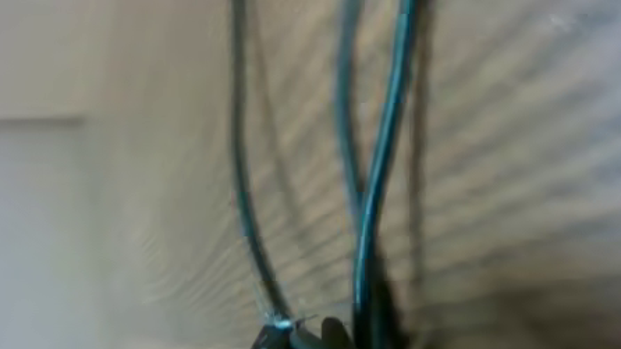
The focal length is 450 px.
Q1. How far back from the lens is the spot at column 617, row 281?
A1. 3.0 inches.

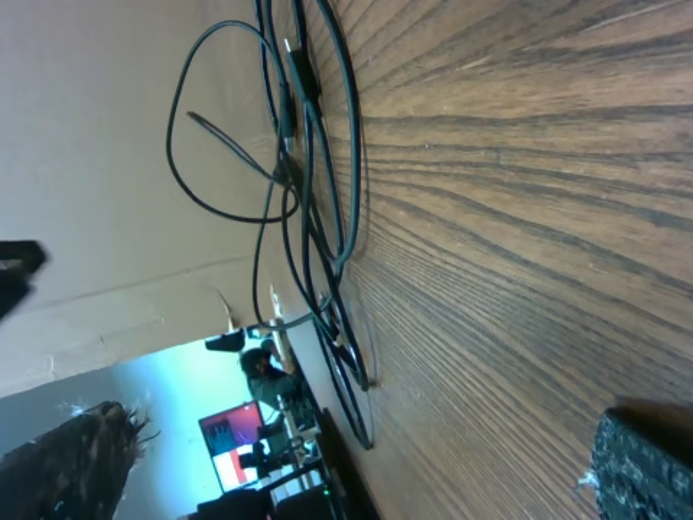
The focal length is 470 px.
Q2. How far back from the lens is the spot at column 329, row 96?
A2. 8.9 inches.

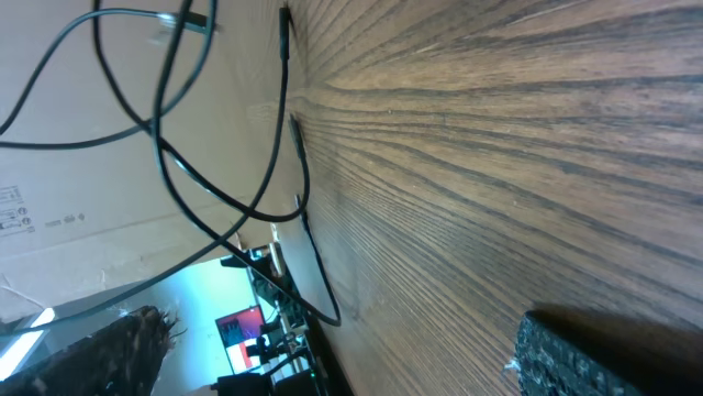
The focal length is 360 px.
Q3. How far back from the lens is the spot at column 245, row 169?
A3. 40.0 inches.

